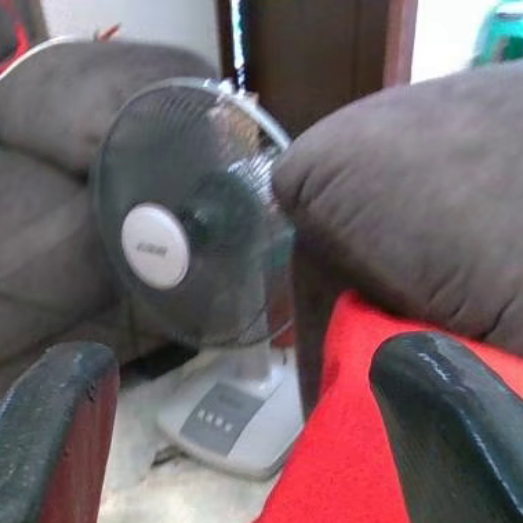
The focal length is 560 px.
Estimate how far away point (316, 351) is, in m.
0.56
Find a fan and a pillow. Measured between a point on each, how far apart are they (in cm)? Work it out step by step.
Fan: at (198, 233), depth ≈ 64.7 cm
Pillow: at (474, 199), depth ≈ 37.2 cm
Gap across the image ≈ 19.3 cm
Depth gap = 64.7 - 37.2 = 27.5 cm
Straight-line distance = sqrt(gap across the image^2 + depth gap^2) = sqrt(19.3^2 + 27.5^2) = 33.6 cm
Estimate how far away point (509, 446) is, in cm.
6.6
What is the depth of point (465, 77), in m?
0.49
